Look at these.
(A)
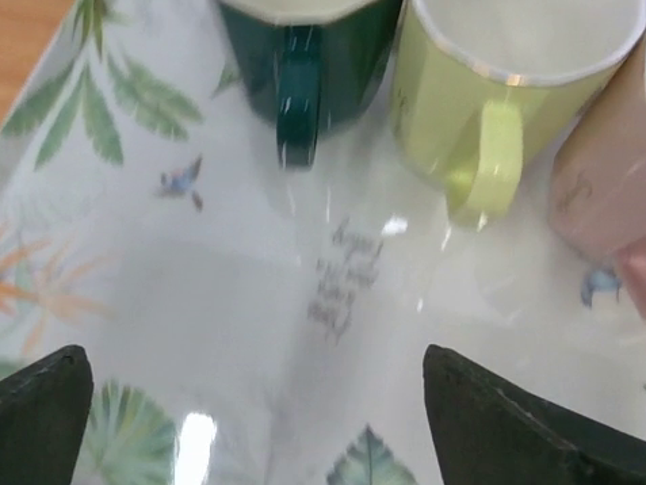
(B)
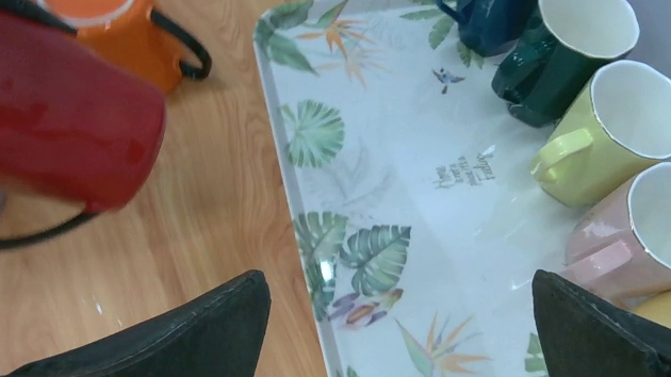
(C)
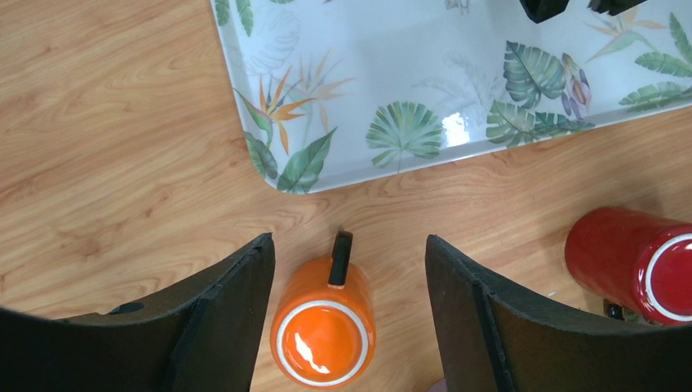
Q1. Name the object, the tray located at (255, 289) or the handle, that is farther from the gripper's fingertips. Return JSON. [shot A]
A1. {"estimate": "tray"}

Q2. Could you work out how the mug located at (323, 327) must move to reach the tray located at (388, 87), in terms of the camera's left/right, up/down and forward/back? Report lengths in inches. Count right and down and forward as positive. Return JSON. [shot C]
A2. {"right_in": 2.2, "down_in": -7.9, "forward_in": 2.4}

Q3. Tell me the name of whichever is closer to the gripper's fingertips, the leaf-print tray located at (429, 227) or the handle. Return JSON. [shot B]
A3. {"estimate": "leaf-print tray"}

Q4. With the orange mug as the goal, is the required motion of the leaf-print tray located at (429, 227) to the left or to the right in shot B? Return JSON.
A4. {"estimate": "left"}

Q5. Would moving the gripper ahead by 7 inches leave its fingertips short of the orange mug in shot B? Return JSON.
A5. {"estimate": true}

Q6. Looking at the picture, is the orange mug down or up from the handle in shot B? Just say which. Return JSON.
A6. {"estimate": "up"}

